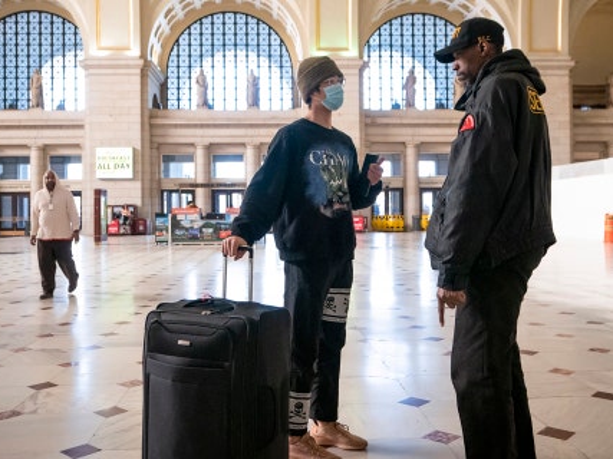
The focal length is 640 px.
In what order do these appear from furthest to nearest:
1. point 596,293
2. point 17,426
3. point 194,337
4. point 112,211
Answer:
point 112,211
point 596,293
point 17,426
point 194,337

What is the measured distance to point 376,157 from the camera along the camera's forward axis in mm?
3199

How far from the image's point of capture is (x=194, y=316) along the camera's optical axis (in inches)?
87.8

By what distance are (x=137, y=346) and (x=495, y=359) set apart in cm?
386

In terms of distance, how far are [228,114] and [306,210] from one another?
31.5 metres

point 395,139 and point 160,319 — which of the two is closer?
point 160,319

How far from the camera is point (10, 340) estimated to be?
5793mm

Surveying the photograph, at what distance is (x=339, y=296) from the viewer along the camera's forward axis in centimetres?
302

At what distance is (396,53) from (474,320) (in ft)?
129

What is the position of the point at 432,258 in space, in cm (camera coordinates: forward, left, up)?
(242, -48, -11)

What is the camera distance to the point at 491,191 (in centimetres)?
220

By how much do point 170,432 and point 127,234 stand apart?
30092mm

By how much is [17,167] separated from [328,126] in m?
35.4

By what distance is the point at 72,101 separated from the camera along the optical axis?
39.1m

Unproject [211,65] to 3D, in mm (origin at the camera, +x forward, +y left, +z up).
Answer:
(39255, 5823, 10093)

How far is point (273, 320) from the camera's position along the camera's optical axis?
2.31 metres

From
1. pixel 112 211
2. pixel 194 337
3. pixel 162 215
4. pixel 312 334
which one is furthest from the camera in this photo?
pixel 112 211

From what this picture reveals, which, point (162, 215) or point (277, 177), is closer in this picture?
point (277, 177)

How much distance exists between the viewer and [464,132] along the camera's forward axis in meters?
2.30

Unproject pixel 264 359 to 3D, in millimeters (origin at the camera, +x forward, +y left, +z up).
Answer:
(2254, 147, -458)

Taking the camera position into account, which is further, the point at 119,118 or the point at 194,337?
the point at 119,118

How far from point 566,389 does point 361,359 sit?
59.9 inches

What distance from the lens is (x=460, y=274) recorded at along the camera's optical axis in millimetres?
2220
